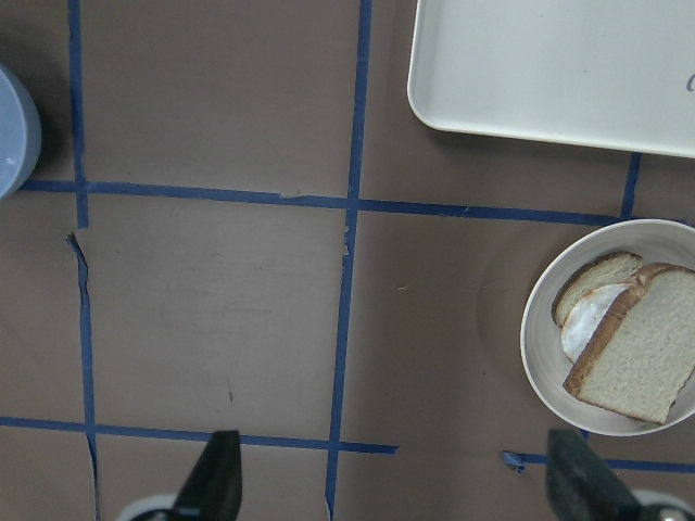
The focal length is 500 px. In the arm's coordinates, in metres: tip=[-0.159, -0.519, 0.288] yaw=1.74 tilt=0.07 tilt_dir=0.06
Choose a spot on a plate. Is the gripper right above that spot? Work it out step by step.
Plate: at (540, 326)
Going straight down, the gripper lands at: (368, 266)
Offset right in the image ≈ 0.154 m
Offset up in the image ≈ -0.057 m
Image right, in the arm's axes = (cos(yaw), sin(yaw)) = (cos(1.74), sin(1.74)) = (-0.168, 0.986)
Image up, in the arm's axes = (-sin(yaw), cos(yaw)) = (-0.986, -0.168)
Move = offset right × image right + offset up × image up = 0.154 × (-0.168, 0.986) + (-0.057) × (-0.986, -0.168) = (0.030, 0.161) m
New position = tip + move = (-0.159, -0.519) + (0.030, 0.161) = (-0.129, -0.358) m
Length of the move = √(0.030² + 0.161²) = 0.164 m
Lined up (within 0.02 m)? 0.164 ≥ 0.02, so no
